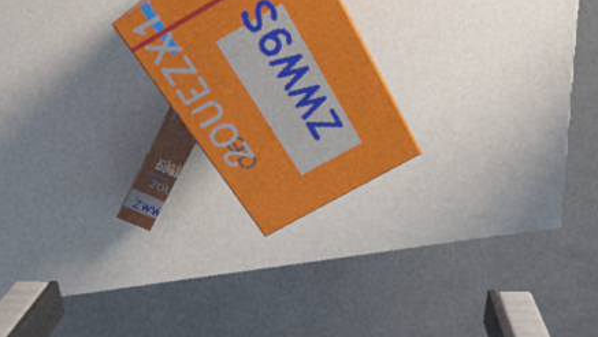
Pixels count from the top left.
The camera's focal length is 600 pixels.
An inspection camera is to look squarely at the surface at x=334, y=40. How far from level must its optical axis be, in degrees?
90
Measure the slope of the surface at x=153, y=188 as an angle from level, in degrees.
0
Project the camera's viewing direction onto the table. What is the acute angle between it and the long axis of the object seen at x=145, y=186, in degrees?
33
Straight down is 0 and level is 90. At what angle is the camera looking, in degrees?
24
